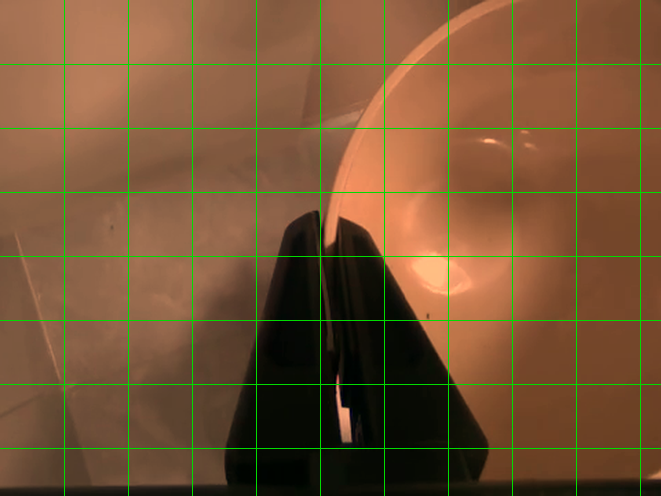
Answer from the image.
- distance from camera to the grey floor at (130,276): 62.8 cm
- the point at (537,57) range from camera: 13.8 cm
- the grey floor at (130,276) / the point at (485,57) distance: 60.5 cm
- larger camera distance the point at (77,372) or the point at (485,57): the point at (77,372)
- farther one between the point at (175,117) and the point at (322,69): the point at (322,69)
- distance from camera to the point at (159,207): 63.5 cm
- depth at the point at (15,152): 32.6 cm
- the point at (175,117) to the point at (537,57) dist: 30.9 cm
